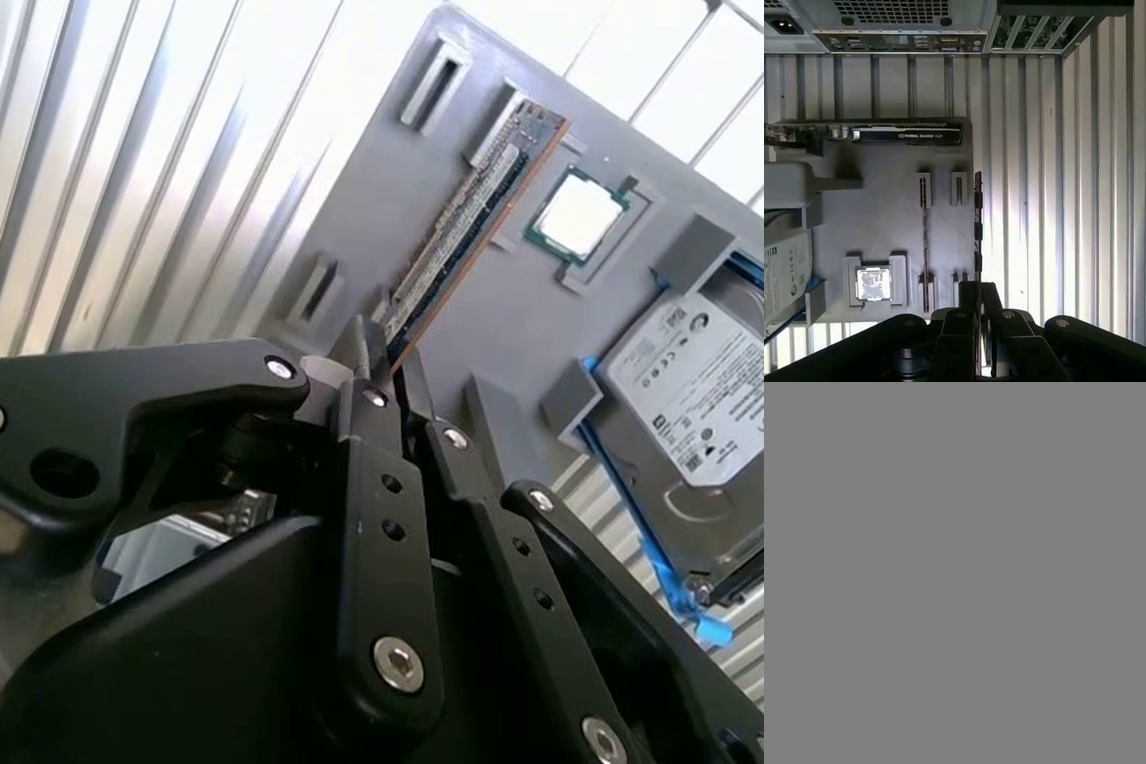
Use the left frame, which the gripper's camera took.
| distance from the surface at column 213, row 631 to the ram @ column 469, row 223 | 3.8 inches. |
| the surface at column 50, row 327 distance to camera | 13.5 inches. |
| 3D distance between the surface at column 50, row 327 and the surface at column 454, row 490 | 12.3 inches. |
| depth to the surface at column 60, row 108 | 11.4 inches. |
| camera depth of the ram @ column 469, row 223 | 5.1 inches. |
| the surface at column 213, row 631 distance from lens | 2.5 inches. |
